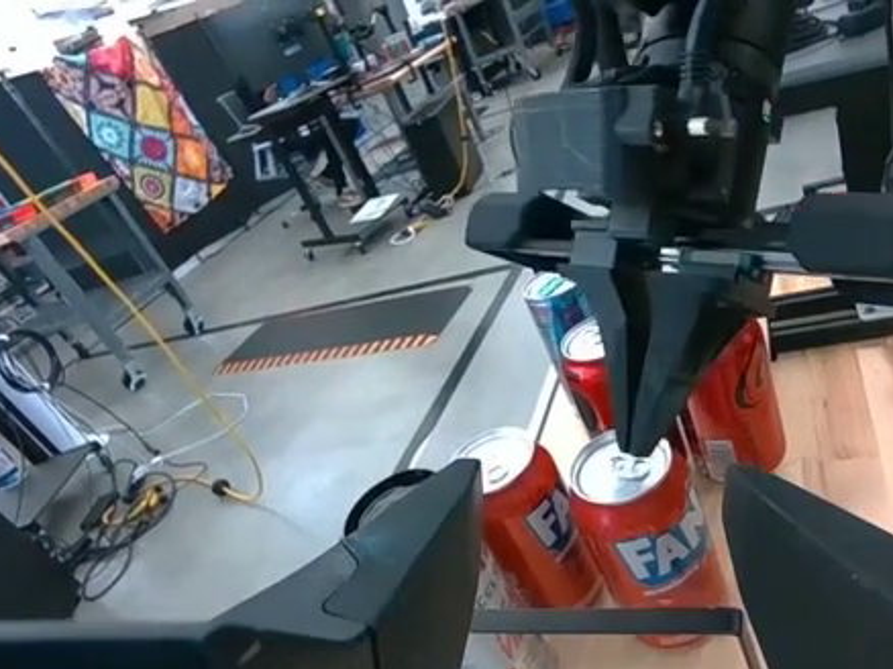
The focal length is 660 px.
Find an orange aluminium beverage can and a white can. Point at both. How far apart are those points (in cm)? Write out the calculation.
Orange aluminium beverage can: pixel (641, 519), depth ≈ 31.6 cm
White can: pixel (1, 470), depth ≈ 281.3 cm
Gap in the image plane ≈ 241.0 cm
Depth gap = 281.3 − 31.6 = 249.7 cm
Distance = √(gap in the image plane² + depth gap²) = √(241.0² + 249.7²) = 347.0 cm
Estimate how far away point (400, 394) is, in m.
2.60
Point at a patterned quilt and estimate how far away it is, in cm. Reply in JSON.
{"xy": [119, 94], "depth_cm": 493.5}
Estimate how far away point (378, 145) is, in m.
5.04
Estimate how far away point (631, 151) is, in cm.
19.3
